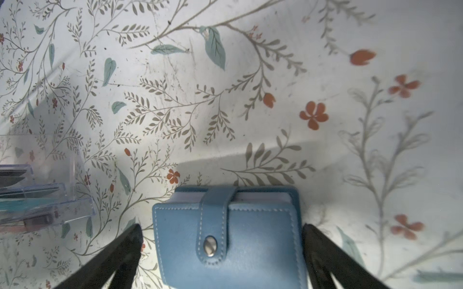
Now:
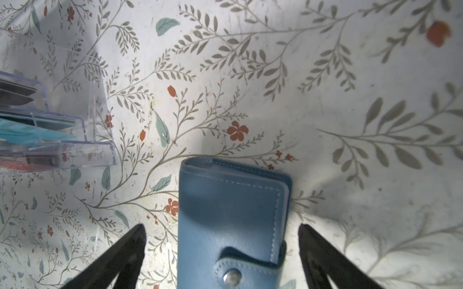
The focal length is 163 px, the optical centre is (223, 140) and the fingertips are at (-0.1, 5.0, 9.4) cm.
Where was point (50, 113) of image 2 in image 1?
[37, 185]
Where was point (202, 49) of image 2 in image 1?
[142, 120]
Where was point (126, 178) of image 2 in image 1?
[104, 225]
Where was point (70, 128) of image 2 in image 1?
[56, 191]
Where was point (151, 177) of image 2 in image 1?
[122, 221]
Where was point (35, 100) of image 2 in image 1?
[26, 177]
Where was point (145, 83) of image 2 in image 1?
[109, 148]
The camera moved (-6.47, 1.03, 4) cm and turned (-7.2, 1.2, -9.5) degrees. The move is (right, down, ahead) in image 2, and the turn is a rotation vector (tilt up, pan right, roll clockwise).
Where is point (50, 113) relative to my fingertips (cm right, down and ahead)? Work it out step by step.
Match in image 1: (37, 185)
Lens distortion: small
With the camera's turn undone = (37, 185) rotated by (7.2, -1.2, 9.5) degrees = (29, 133)
Parallax in x = 29 - 50 = -21 px
Pixels from centre = 29 - 223 = -194 px
Depth = (focal length * move right - pixels from centre * move ahead) / parallax = (163 * (-6.47) - (-194) * 4) / (-21) = (-1054.61 - (-776)) / (-21) = -278.61 / (-21) = 13.3 cm
Right of the camera = (x - centre x) * depth / focal length = (50 - 223) * 13.3 / 163 = -14.1 cm
Down from the camera = (y - centre y) * depth / focal length = (113 - 140) * 13.3 / 163 = -2.2 cm
From the fingertips = (right, down, depth) - fingertips = (-14.1, -2.2, 13.3) - (-0.1, 5.0, 9.4) = (-14.0, -7.2, 3.9) cm
Between the fingers? no
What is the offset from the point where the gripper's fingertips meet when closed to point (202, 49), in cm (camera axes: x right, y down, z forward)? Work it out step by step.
Match in image 1: (142, 120)
Lens distortion: small
With the camera's turn undone = (142, 120) rotated by (7.2, -1.2, 9.5) degrees = (142, 84)
Parallax in x = 142 - 202 = -60 px
Pixels from centre = 142 - 223 = -81 px
Depth = (focal length * move right - pixels from centre * move ahead) / parallax = (163 * (-6.47) - (-81) * 4) / (-60) = (-1054.61 - (-324)) / (-60) = -730.61 / (-60) = 12.2 cm
Right of the camera ~ -1.5 cm
Down from the camera ~ -6.5 cm
From the fingertips = (right, down, depth) - fingertips = (-1.5, -6.5, 12.2) - (-0.1, 5.0, 9.4) = (-1.4, -11.5, 2.8) cm
Between the fingers? no
